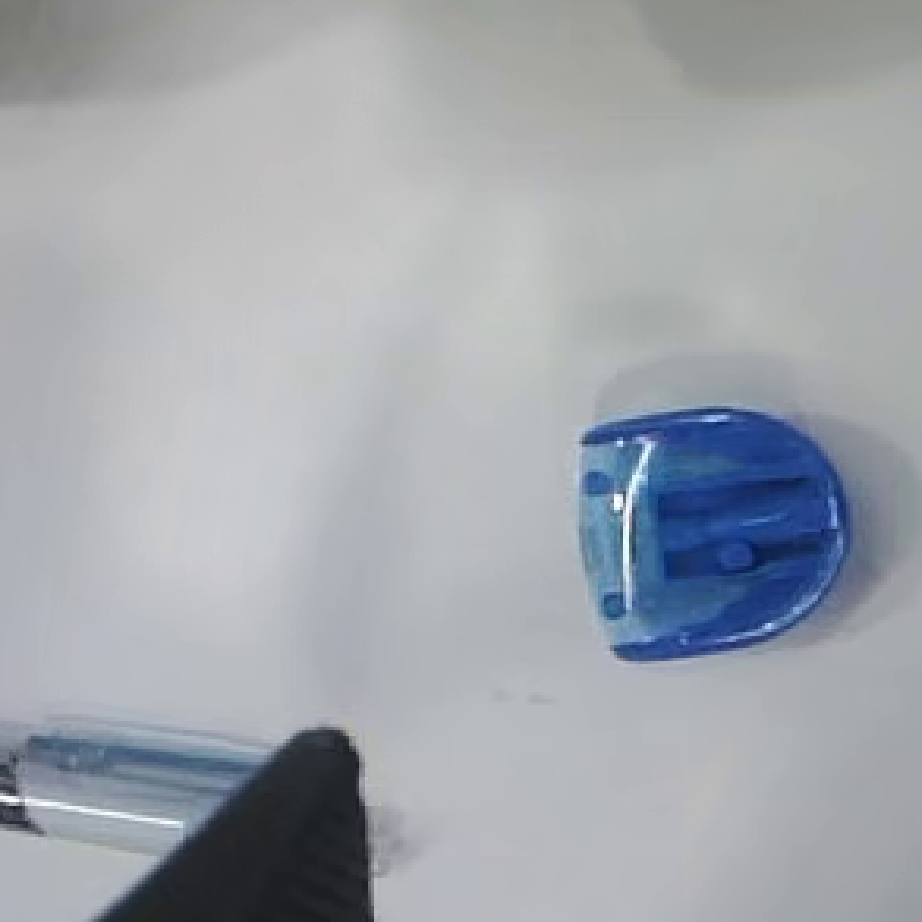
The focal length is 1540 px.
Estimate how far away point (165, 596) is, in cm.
25.0
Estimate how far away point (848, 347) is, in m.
0.244
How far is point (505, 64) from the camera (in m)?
0.250
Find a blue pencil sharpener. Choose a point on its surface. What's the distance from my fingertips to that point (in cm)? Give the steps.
Where the fingertips would meet: pixel (674, 767), depth ≈ 12.1 cm
Blue pencil sharpener: pixel (715, 517), depth ≈ 22.9 cm
Ahead = object depth - fingertip depth = 22.9 - 12.1 = 10.8 cm
Right of the fingertips ≈ 0.5 cm
Down from the fingertips ≈ -1.4 cm
Distance = √(ahead² + right² + down²) = √(10.8² + 0.5² + (-1.4)²) = 10.9 cm
